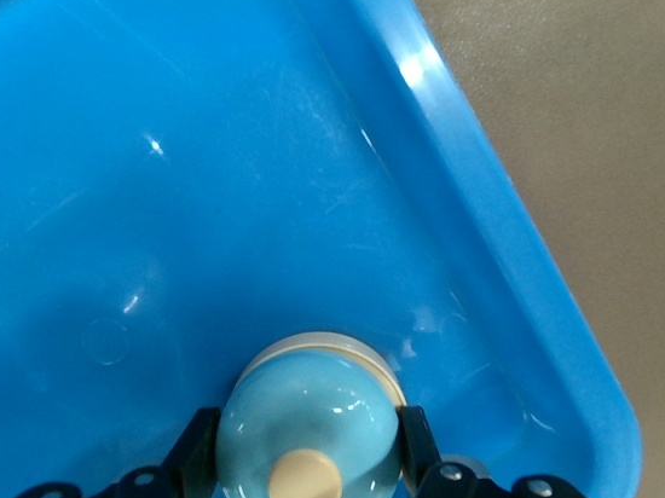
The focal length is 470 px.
depth from camera for the spot at pixel (238, 233)
Answer in centimetres. Reply in plain English.
Roughly 16 cm.

Say which is nearer to the lens: the tray floor near (191, 184) or the cream button near (306, 488). Reply in plain English.
The cream button is nearer the lens.

What's the distance to the spot at pixel (533, 462) from the camera position, in centimetres? Reply in plain English.
The depth is 15 cm.

